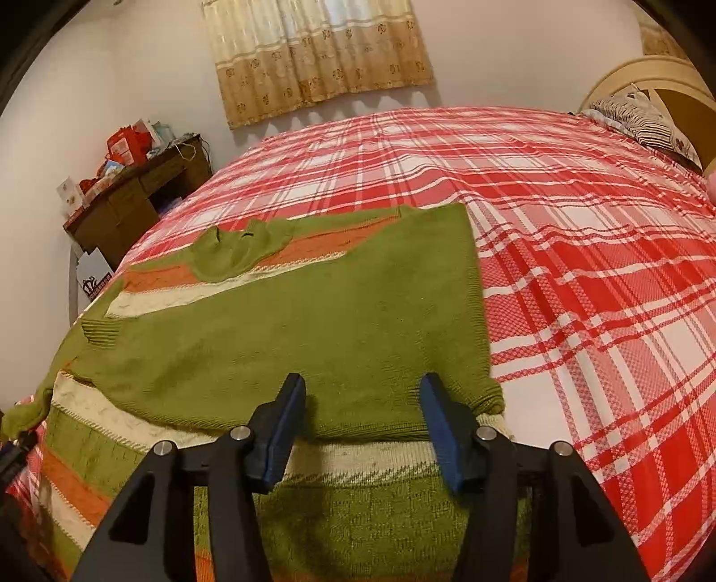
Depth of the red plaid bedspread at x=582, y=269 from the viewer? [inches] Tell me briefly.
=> The camera is 6.0 in from the red plaid bedspread at x=582, y=269.
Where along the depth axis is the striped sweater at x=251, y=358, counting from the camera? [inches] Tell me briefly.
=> Depth: 5.9 in.
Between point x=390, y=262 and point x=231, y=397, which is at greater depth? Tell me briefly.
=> It's point x=390, y=262.
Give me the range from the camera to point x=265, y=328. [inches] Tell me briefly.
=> Maybe 6.6 in.
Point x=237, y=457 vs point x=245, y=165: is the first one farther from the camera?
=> No
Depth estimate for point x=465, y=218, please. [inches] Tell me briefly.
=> I'd say 7.2 in.
